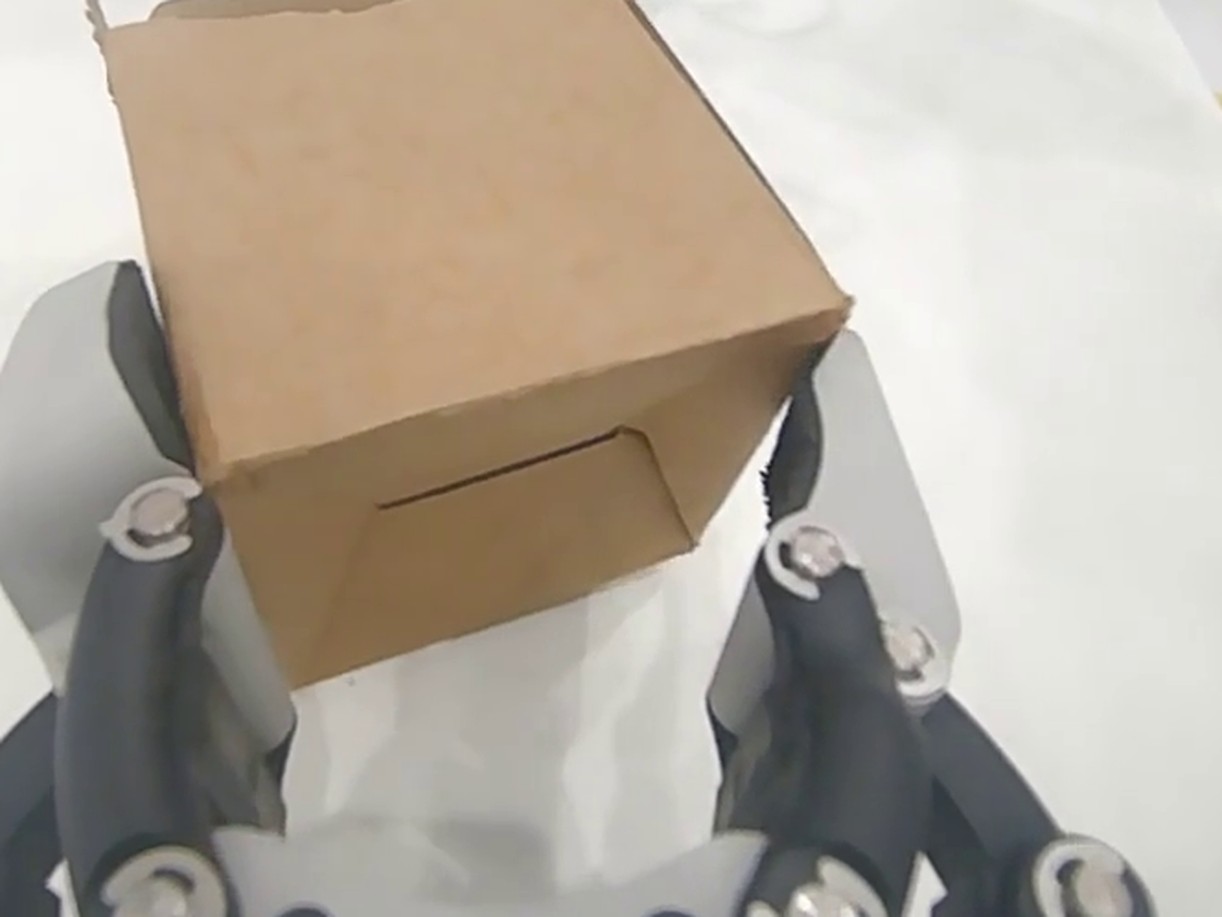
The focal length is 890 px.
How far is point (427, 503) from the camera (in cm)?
11.0
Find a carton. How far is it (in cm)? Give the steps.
Location: (459, 229)
Opposite edges: (177, 367), (763, 182)
Apparent size = √((763 − 177)² + (367 − 182)²) = 615 px
Physical size ≈ 8.1 cm
Depth = focal length × physical size ÷ apparent size = 890 × 8.1 ÷ 615 = 11.7 cm
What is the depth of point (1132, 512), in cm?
20.3
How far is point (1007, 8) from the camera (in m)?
0.35
